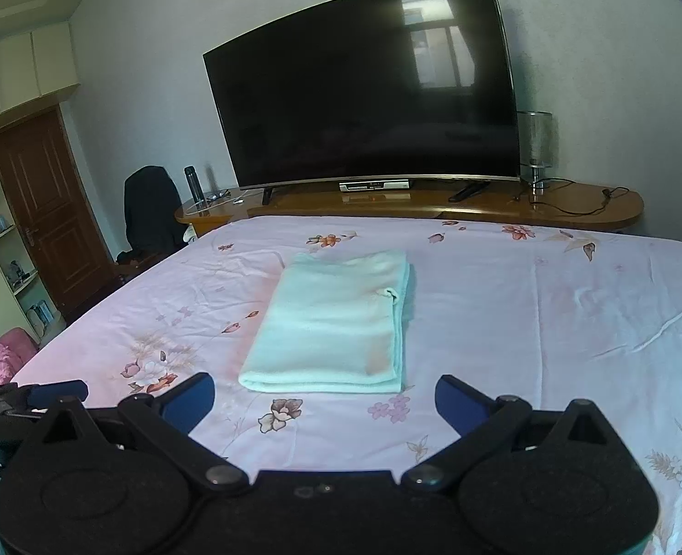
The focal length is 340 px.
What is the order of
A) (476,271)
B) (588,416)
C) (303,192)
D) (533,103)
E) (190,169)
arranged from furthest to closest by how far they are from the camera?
(190,169), (303,192), (533,103), (476,271), (588,416)

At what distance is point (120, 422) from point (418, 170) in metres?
1.155

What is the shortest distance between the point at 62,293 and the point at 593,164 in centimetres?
400.3

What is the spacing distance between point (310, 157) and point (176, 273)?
0.764 metres

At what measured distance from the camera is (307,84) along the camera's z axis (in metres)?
1.103

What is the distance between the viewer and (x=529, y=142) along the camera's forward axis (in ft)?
3.184

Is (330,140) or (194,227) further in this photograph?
(194,227)

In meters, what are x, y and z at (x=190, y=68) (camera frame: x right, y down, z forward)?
(-0.860, -1.238, 1.596)

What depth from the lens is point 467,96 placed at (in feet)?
2.935

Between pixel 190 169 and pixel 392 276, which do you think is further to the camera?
pixel 190 169

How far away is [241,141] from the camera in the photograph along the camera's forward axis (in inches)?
53.71

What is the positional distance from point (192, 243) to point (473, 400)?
0.879 m

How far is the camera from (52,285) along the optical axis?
2.443 m

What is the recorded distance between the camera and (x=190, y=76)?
64.00 inches

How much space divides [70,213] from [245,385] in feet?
11.517

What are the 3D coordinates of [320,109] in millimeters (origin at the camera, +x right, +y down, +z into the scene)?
(-70, -611, 1139)

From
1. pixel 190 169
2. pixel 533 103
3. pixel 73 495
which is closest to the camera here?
pixel 73 495

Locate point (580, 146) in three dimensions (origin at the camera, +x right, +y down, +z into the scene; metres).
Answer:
(0.875, -0.495, 0.968)

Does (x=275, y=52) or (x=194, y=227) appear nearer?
(x=275, y=52)

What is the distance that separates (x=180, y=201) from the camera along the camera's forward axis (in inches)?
85.90

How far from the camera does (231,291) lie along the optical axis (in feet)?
1.894

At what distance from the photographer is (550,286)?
41.7cm

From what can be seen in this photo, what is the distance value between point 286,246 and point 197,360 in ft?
1.089
